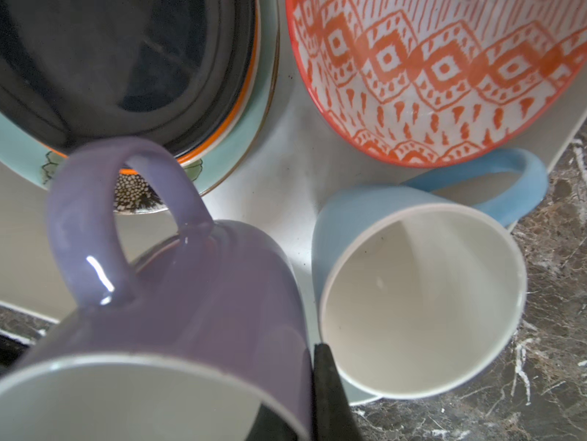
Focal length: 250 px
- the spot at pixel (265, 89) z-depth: 0.148 meters
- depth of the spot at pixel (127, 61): 0.136 meters
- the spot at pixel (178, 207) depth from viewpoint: 0.098 meters
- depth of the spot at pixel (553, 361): 0.238 meters
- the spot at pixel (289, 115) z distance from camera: 0.175 meters
